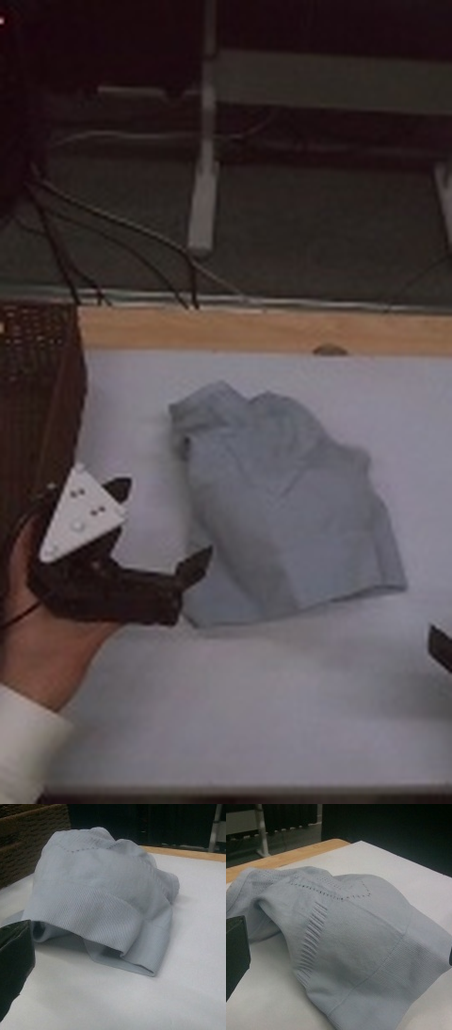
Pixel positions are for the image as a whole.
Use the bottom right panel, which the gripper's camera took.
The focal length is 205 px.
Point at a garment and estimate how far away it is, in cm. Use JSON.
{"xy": [352, 931], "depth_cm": 18.9}
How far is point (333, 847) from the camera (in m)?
0.597
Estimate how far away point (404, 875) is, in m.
0.459
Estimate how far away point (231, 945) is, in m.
0.072
